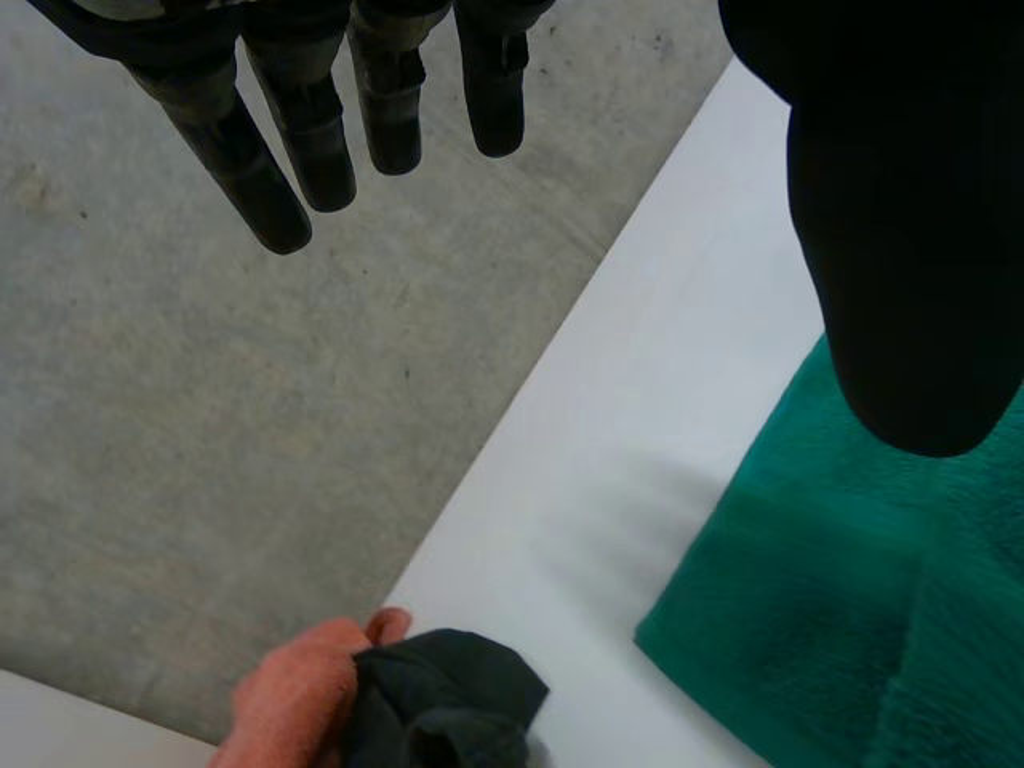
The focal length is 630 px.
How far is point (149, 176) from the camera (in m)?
0.48
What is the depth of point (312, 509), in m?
0.56
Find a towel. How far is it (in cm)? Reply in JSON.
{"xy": [840, 612], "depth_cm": 23.5}
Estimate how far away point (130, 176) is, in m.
0.48
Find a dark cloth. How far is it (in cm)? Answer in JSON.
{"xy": [456, 688], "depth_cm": 34.9}
